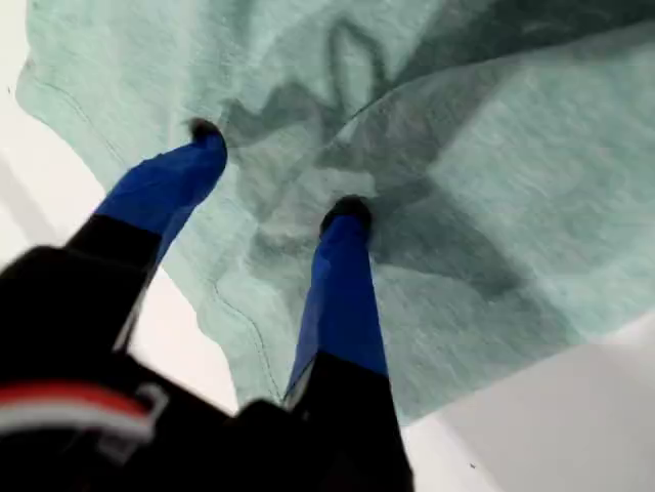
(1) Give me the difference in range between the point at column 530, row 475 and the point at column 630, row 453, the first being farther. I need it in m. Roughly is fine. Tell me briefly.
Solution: 0.02 m, approximately.
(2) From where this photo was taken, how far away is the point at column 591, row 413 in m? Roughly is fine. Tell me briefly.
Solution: Roughly 0.13 m.
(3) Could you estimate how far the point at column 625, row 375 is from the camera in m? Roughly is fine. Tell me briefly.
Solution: It's about 0.12 m away.
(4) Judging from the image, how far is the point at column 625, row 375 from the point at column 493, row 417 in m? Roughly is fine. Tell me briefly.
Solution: 0.04 m
